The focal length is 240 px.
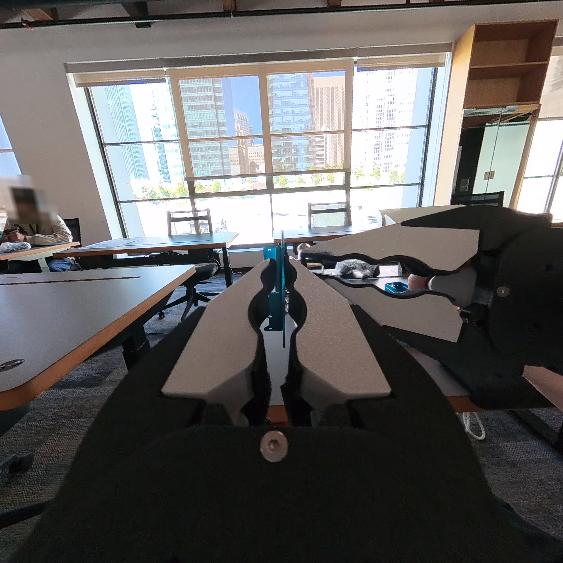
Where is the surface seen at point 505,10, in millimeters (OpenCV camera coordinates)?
(2631, -3184, 2780)

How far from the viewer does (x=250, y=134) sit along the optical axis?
3.477m

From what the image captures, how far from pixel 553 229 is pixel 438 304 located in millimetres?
64

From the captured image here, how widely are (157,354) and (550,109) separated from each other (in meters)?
5.535

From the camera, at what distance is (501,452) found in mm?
948

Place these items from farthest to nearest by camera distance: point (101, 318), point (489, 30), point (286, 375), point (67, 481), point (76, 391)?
point (489, 30)
point (76, 391)
point (101, 318)
point (286, 375)
point (67, 481)

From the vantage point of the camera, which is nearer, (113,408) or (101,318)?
(113,408)

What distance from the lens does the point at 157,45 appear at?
2.874m

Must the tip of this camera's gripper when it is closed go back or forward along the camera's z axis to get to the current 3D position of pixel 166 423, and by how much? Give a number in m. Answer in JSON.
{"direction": "back", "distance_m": 0.095}

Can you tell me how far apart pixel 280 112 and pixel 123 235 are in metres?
3.096

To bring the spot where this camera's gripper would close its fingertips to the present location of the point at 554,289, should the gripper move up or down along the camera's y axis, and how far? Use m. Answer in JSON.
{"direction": "down", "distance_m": 0.019}

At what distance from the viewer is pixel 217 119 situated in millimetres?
3402

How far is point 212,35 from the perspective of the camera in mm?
2857

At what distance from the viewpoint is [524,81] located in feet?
9.985

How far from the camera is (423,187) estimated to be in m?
3.735

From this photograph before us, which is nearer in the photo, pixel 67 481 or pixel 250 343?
pixel 67 481

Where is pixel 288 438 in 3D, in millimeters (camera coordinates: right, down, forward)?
(2, 34, 52)

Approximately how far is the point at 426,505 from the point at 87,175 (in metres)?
4.484

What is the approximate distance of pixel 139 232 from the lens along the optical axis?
12.789 feet

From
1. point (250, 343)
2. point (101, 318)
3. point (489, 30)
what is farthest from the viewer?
point (489, 30)

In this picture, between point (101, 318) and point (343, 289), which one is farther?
point (101, 318)

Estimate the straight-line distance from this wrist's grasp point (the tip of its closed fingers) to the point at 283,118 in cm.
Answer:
402.2

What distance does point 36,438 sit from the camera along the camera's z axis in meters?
1.119

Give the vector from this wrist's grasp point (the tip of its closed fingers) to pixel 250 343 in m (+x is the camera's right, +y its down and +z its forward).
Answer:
(-0.010, 0.035, -0.074)

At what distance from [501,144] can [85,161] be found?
221.76 inches

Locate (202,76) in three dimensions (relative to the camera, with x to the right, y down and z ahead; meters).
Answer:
(-1.066, -2.782, 3.200)

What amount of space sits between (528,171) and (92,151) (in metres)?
6.542
